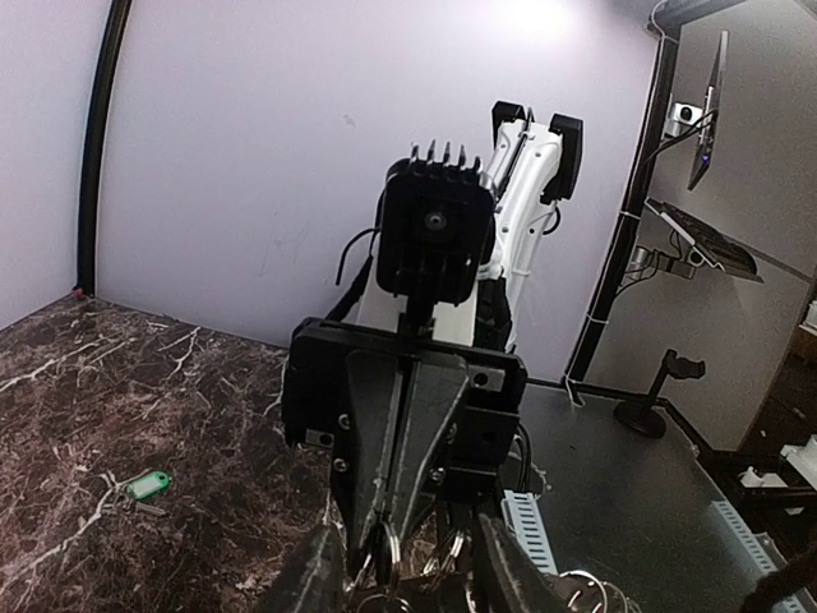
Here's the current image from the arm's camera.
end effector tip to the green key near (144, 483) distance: 395 millimeters
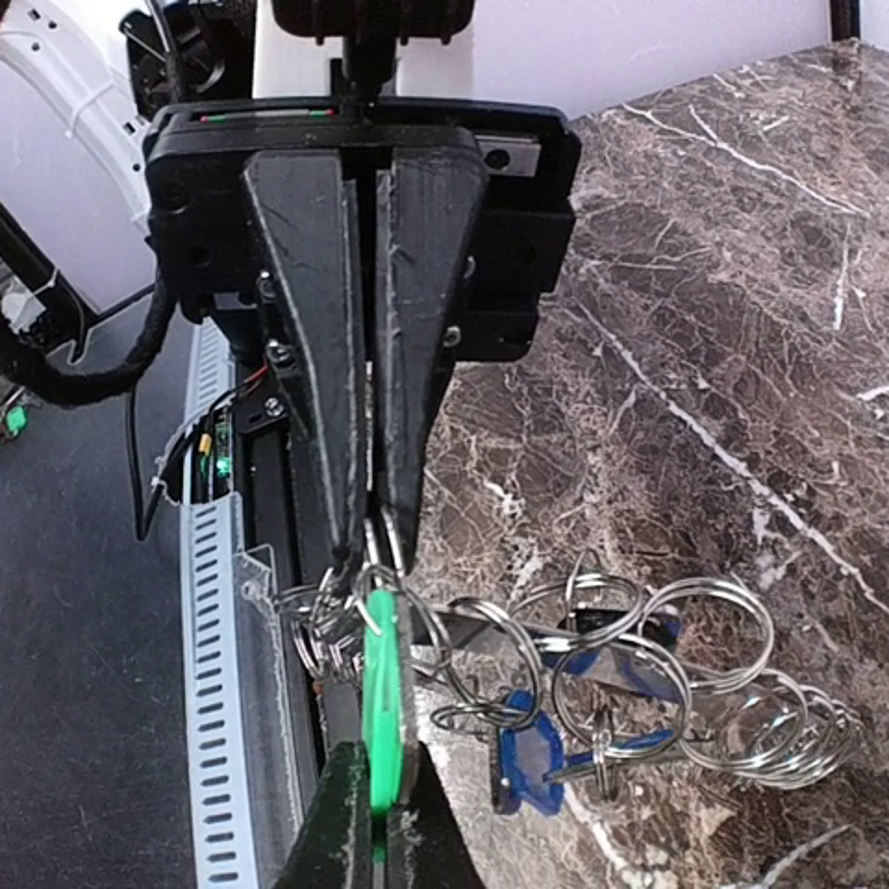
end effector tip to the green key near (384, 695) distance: 21 millimeters
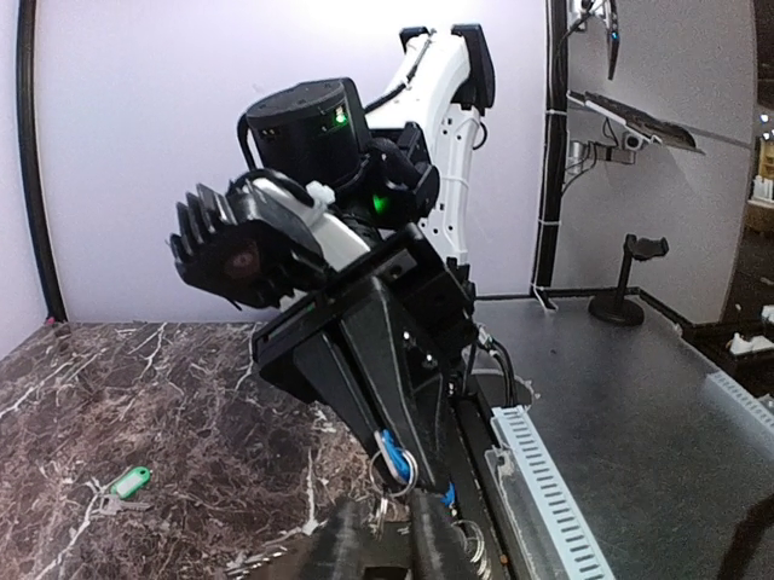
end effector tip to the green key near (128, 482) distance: 370 millimeters
